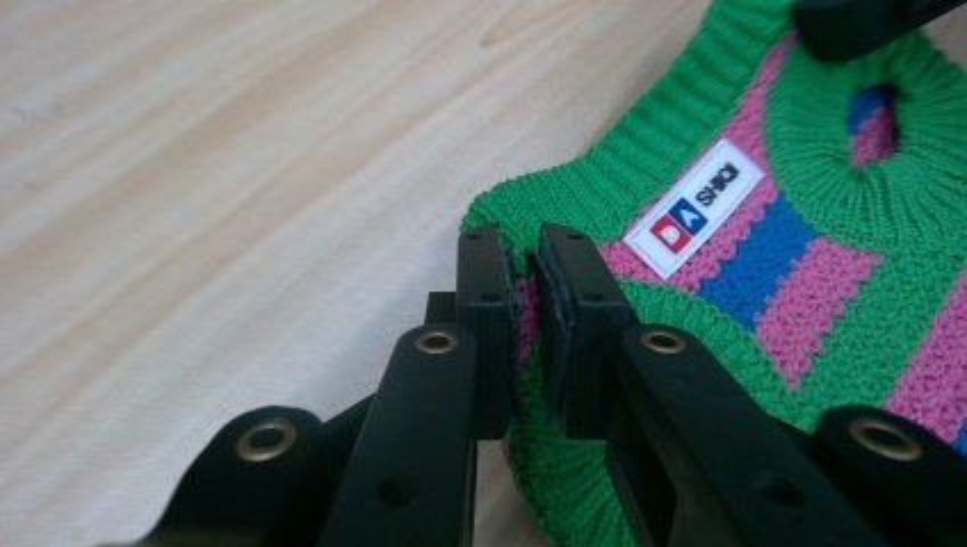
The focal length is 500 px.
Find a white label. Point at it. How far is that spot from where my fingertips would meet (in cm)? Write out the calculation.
Where the fingertips would meet: pixel (527, 282), depth ≈ 11.2 cm
White label: pixel (703, 199), depth ≈ 11.6 cm
Ahead = object depth − fingertip depth = 11.6 − 11.2 = 0.4 cm
Right of the fingertips ≈ 4.2 cm
Down from the fingertips ≈ -1.9 cm
Total distance = √(ahead² + right² + down²) = √(0.4² + 4.2² + (-1.9)²) = 4.6 cm
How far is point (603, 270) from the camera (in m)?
0.087
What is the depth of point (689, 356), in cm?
6.8
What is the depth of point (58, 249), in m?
0.131
